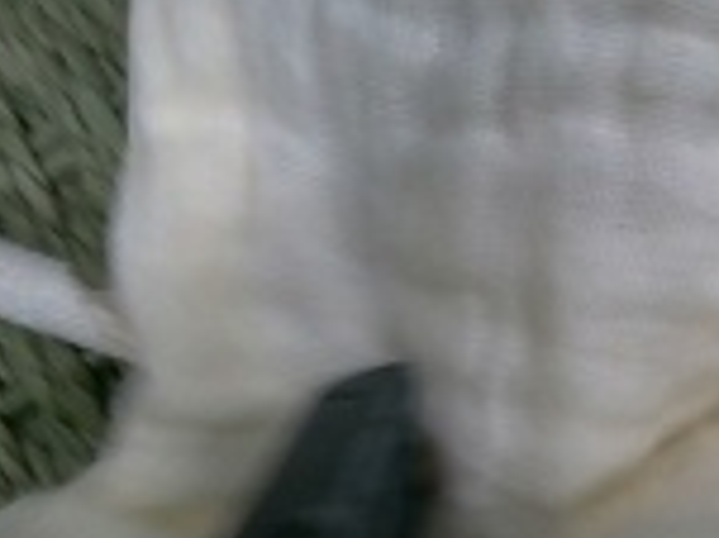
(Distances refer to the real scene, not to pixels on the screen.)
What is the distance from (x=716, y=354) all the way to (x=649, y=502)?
0.015m

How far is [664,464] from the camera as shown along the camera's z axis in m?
0.091

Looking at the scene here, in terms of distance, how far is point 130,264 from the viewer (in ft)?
0.339

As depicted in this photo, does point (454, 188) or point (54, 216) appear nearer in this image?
point (454, 188)

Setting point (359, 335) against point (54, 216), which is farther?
point (54, 216)

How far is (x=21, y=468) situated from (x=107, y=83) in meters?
0.043

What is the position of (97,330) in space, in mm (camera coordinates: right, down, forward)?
(-26, 7, 114)

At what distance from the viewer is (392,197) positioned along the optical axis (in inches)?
3.74

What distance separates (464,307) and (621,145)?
0.020m

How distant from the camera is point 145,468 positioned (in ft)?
0.320

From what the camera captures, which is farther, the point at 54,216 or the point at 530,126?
the point at 54,216

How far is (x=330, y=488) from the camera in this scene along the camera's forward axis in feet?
0.257

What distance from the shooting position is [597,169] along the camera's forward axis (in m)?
0.089

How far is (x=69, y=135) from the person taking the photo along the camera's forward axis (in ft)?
0.416

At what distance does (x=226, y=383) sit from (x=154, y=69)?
0.100 feet

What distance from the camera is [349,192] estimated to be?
0.317 ft

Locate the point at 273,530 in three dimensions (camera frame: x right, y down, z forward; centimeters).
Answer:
(-0.6, 1.9, 7.4)

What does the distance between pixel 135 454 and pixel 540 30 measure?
52 millimetres

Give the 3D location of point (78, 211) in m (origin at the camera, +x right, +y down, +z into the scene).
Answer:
(-0.030, -0.006, 0.125)

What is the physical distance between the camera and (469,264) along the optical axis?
3.64 inches

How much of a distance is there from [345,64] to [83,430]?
0.044 meters
